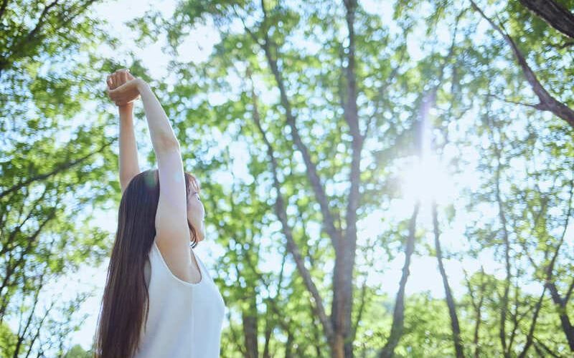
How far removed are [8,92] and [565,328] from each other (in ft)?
31.4

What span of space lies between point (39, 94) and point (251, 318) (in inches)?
277

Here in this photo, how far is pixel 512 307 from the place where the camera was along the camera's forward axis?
35.4ft

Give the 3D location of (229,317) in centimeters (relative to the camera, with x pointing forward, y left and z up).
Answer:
(1482, 135, -330)

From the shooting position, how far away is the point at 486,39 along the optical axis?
10672 mm

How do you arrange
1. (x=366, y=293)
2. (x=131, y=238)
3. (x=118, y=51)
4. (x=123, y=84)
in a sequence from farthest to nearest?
(x=366, y=293), (x=118, y=51), (x=123, y=84), (x=131, y=238)

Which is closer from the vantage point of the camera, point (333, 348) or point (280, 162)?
point (333, 348)

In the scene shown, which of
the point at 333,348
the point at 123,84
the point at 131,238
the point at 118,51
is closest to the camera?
the point at 131,238

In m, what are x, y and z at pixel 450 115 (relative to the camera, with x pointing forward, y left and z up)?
(11.64, -3.06, 1.18)

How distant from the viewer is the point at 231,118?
541 inches

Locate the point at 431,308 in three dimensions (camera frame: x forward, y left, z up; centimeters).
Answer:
(1200, -278, -250)

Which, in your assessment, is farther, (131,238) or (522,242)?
(522,242)

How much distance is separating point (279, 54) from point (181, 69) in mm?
1907

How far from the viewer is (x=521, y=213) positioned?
10570 mm

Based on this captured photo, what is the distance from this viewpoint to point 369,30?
1114 cm

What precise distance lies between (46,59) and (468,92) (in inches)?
284

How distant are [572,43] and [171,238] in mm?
3123

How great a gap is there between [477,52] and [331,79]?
3110 millimetres

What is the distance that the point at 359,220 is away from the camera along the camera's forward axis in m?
12.3

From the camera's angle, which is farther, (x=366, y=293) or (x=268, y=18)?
(x=366, y=293)

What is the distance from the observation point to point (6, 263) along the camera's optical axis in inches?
407

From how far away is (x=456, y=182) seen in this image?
37.1ft

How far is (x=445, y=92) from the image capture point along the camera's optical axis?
11.7 m
